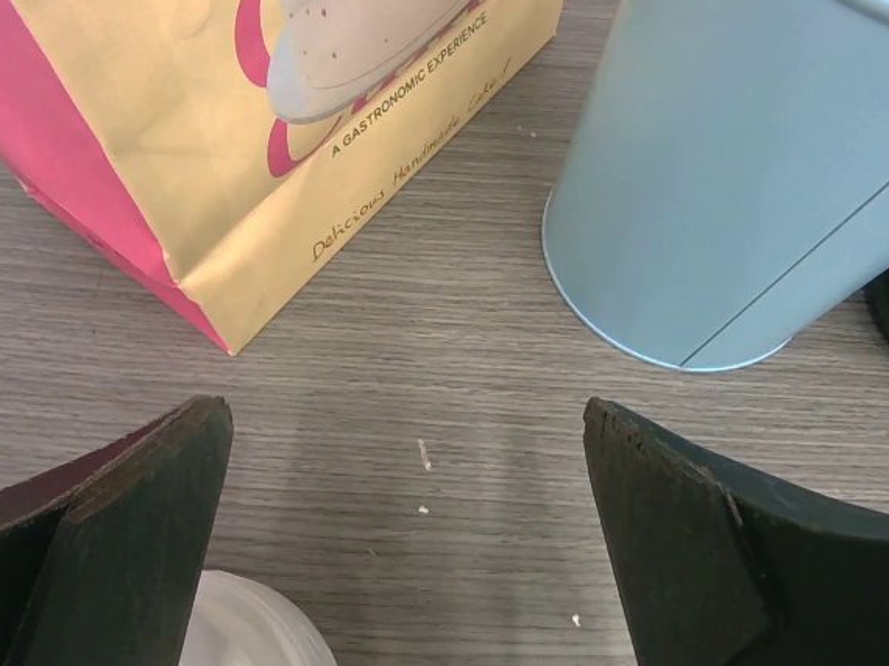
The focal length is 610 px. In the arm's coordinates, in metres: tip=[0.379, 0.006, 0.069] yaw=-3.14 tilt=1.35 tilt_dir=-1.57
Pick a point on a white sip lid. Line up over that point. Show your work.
White sip lid: at (255, 655)
Spot straight below the gripper: (407, 474)
Gap right in the image ~ -0.033 m
Gap up in the image ~ -0.053 m
Image right, in the arm's axes = (cos(yaw), sin(yaw)) = (cos(-3.14), sin(-3.14)) = (-1.000, -0.002)
Image up, in the arm's axes = (-sin(yaw), cos(yaw)) = (0.002, -1.000)
Move = gap right * image right + gap up * image up = -0.033 * (-1.000, -0.002) + (-0.053) * (0.002, -1.000) = (0.033, 0.053) m
Goal = tip + move = (0.379, 0.006) + (0.033, 0.053) = (0.412, 0.059) m
Distance to move = sqrt(0.033**2 + 0.053**2) = 0.062 m
Already lined up (within 0.02 m)? 0.062 >= 0.02, so no
